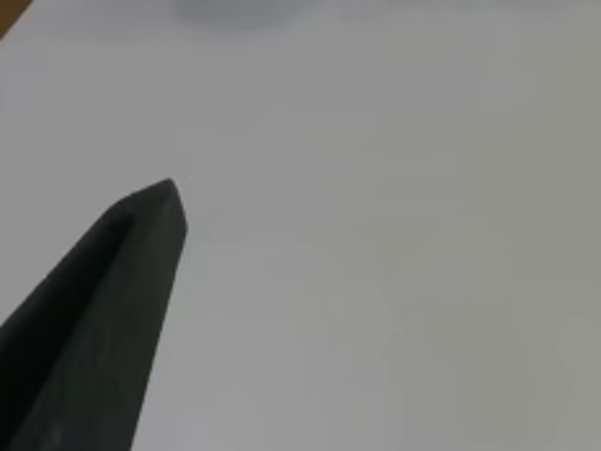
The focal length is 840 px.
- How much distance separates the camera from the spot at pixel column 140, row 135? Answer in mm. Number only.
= 409
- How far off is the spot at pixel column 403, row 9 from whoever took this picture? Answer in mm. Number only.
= 480
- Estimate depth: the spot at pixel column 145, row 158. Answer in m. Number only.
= 0.393
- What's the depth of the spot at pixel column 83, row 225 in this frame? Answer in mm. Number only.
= 361
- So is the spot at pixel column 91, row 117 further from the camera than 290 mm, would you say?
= Yes
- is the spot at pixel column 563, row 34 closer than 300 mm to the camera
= No
